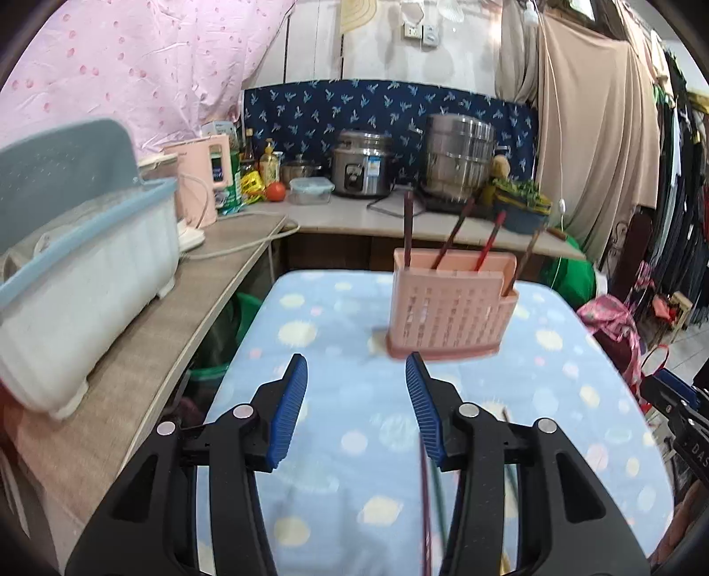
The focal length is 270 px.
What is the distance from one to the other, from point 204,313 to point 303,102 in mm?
1118

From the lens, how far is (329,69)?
101.5 cm

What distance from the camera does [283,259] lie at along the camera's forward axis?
0.917 meters

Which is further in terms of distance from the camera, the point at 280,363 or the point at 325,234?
the point at 325,234

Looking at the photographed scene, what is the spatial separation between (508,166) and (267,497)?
4.135ft

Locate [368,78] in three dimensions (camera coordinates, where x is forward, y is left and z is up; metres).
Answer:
(1.040, -0.062, 1.016)

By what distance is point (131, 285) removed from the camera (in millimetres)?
270

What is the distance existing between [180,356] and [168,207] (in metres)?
0.219

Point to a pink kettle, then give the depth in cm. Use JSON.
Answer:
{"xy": [200, 177], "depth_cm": 58.0}

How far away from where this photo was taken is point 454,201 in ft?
3.000

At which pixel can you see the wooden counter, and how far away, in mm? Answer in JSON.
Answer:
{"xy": [146, 355], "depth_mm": 266}

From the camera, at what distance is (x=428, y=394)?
0.289 ft

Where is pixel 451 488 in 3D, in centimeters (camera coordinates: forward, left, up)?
(21.6, -10.1, -21.2)

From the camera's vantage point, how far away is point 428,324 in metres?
0.349

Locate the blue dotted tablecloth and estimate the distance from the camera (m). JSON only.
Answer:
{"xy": [337, 390], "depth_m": 0.334}

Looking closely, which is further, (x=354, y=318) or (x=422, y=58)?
(x=422, y=58)

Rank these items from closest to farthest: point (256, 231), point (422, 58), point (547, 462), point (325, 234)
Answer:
1. point (547, 462)
2. point (256, 231)
3. point (325, 234)
4. point (422, 58)

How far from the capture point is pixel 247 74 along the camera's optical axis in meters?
0.895

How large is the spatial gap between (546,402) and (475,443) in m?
0.358

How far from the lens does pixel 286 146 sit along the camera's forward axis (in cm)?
117.2

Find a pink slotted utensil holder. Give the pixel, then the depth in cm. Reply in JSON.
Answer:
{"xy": [452, 306], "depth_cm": 33.3}
